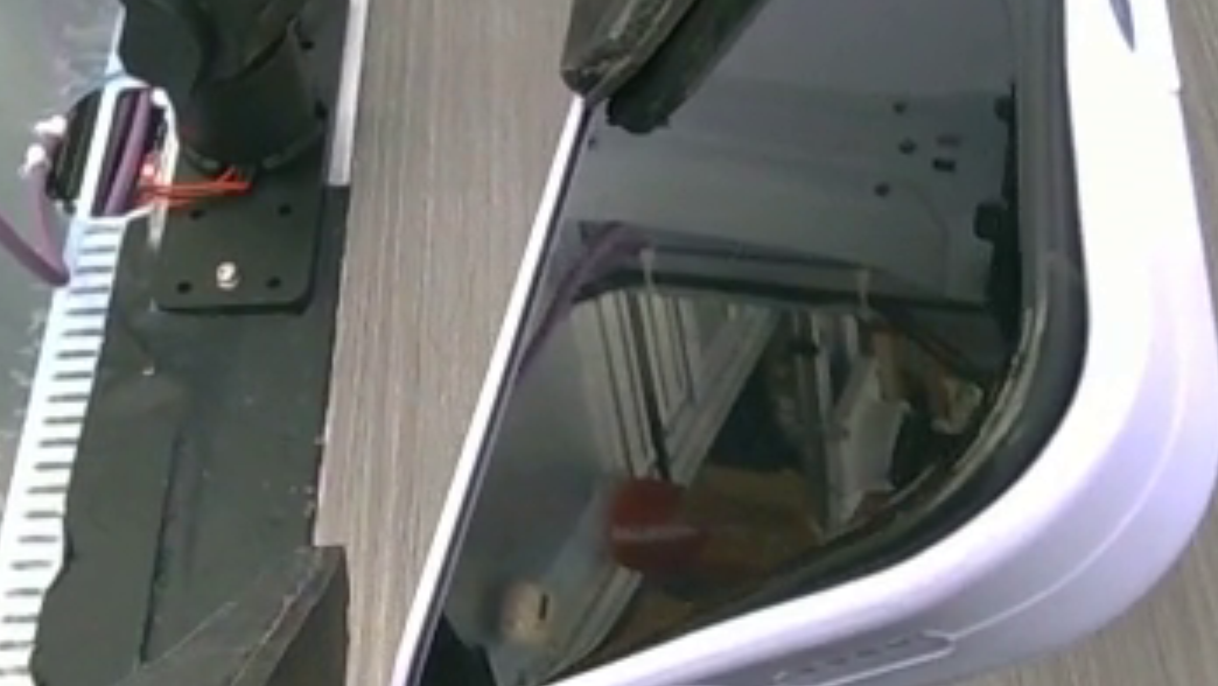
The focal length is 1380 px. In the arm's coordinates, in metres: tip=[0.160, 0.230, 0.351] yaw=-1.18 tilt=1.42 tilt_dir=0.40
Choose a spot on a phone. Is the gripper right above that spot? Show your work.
Phone: at (848, 425)
Where the gripper would land: (497, 597)
Offset right in the picture ≈ 0.031 m
Offset up in the picture ≈ -0.008 m, after correcting for the viewing angle (in raw pixels, the point is above the landing spot)
Picture right, in the arm's axes = (cos(yaw), sin(yaw)) = (cos(-1.18), sin(-1.18)) = (0.381, -0.925)
Picture up, in the arm's axes = (-sin(yaw), cos(yaw)) = (0.925, 0.381)
Move = offset right * picture right + offset up * picture up = 0.031 * (0.381, -0.925) + (-0.008) * (0.925, 0.381) = (0.004, -0.032) m
Target = tip + move = (0.160, 0.230) + (0.004, -0.032) = (0.164, 0.198) m
Length of the move = sqrt(0.004^2 + (-0.032)^2) = 0.032 m
Lined up (within 0.02 m)? 0.032 >= 0.02, so no
